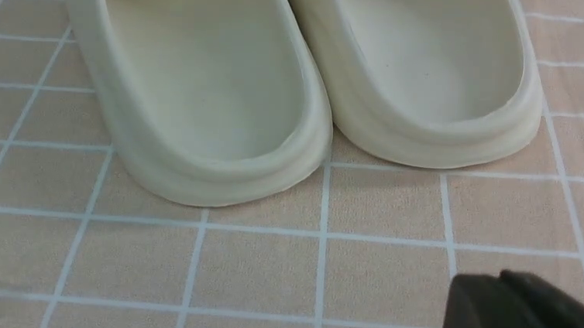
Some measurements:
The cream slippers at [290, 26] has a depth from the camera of 31.4 cm.
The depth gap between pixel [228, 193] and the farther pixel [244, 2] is 6.9 cm.
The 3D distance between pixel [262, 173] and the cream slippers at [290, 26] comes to 7.9 cm.
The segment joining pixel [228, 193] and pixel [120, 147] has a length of 5.4 cm.
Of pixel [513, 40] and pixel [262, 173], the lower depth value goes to pixel [262, 173].
